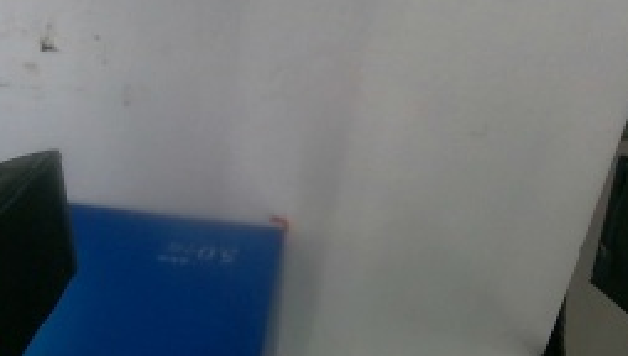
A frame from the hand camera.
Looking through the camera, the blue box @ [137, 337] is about 7.6 inches away.
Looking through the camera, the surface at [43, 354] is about 7.1 inches away.
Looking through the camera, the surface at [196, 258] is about 9.4 inches away.
